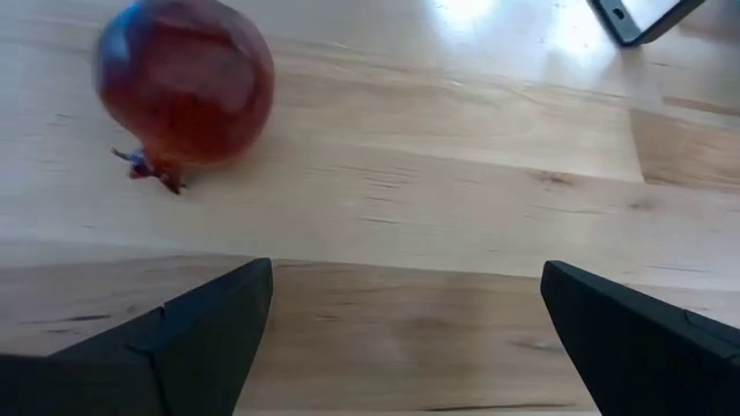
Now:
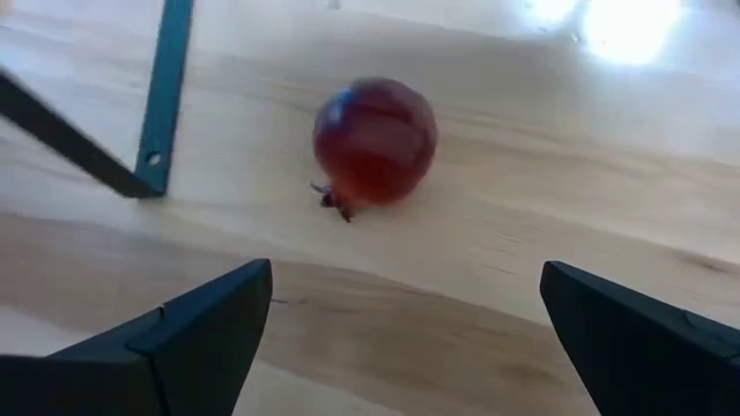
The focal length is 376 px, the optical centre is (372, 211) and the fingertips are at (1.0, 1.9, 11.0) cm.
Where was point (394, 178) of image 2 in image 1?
[224, 126]
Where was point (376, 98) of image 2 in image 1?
[175, 15]
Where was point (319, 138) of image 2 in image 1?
[104, 81]
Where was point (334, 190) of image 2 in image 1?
[147, 153]
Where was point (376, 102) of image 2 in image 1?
[176, 20]
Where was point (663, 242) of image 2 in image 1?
[523, 165]
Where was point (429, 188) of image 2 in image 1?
[278, 138]
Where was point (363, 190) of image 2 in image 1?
[184, 146]
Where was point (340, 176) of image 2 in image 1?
[148, 131]
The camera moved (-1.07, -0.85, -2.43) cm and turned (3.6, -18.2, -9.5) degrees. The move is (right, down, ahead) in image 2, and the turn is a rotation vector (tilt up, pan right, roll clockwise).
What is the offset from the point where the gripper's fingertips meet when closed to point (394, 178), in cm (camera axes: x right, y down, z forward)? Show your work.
In image 1: (224, 126)
Lens distortion: small
Corrected for the turn = (224, 126) rotated by (-3.6, 18.2, 9.5) degrees = (364, 143)
Parallax in y = 143 - 178 = -35 px
Pixels from centre = 143 - 211 = -68 px
Depth = (focal length * move down - pixels from centre * move ahead) / parallax = (376 * (-0.85) - (-68) * (-2.43)) / (-35) = (-319.6 - 165.24) / (-35) = -484.84 / (-35) = 13.9 cm
Right of the camera = (x - centre x) * depth / focal length = (394 - 372) * 13.9 / 376 = 0.8 cm
Down from the camera = (y - centre y) * depth / focal length = (178 - 211) * 13.9 / 376 = -1.2 cm
From the fingertips = (right, down, depth) - fingertips = (0.8, -1.2, 13.9) - (1.0, 1.9, 11.0) = (-0.2, -3.1, 2.9) cm
Between the fingers? no
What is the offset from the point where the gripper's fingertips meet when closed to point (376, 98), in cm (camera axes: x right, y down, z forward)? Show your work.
In image 1: (175, 15)
Lens distortion: small
Corrected for the turn = (175, 15) rotated by (-3.6, 18.2, 9.5) degrees = (340, 43)
Parallax in y = 43 - 98 = -55 px
Pixels from centre = 43 - 211 = -168 px
Depth = (focal length * move down - pixels from centre * move ahead) / parallax = (376 * (-0.85) - (-168) * (-2.43)) / (-55) = (-319.6 - 408.24) / (-55) = -727.84 / (-55) = 13.2 cm
Right of the camera = (x - centre x) * depth / focal length = (376 - 372) * 13.2 / 376 = 0.1 cm
Down from the camera = (y - centre y) * depth / focal length = (98 - 211) * 13.2 / 376 = -4.0 cm
From the fingertips = (right, down, depth) - fingertips = (0.1, -4.0, 13.2) - (1.0, 1.9, 11.0) = (-0.9, -5.9, 2.2) cm
Between the fingers? no
